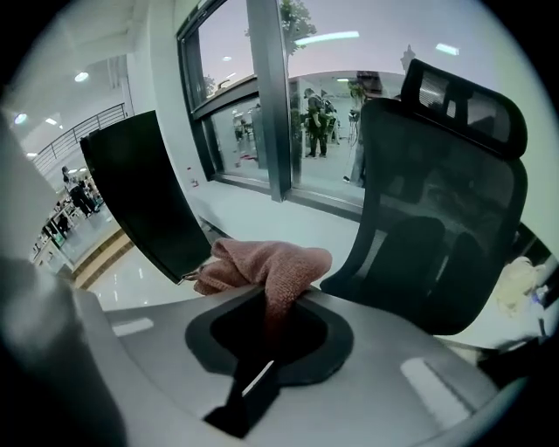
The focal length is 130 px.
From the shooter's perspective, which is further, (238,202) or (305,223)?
(238,202)

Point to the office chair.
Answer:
(437, 202)

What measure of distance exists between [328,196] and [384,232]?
486mm

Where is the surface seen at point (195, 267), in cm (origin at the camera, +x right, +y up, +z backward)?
(-64.4, -37.8, -91.5)

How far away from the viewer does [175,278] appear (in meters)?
0.78

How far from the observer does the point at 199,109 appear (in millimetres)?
808

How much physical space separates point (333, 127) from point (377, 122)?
337 mm

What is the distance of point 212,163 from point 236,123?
0.55 m

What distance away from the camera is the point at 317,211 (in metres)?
0.70

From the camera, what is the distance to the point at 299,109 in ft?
1.72

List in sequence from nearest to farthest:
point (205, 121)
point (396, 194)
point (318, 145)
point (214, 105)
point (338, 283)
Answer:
point (396, 194) < point (338, 283) < point (318, 145) < point (214, 105) < point (205, 121)

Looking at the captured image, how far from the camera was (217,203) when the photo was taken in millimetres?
928

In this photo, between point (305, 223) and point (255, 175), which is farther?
point (255, 175)

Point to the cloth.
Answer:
(267, 261)

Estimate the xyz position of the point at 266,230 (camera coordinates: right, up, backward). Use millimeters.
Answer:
(-54, -60, -722)

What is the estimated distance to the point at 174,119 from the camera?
31.98 inches

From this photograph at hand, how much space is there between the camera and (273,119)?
0.53 meters

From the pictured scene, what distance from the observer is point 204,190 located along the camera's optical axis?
113.6cm

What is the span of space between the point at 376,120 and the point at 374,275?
367mm
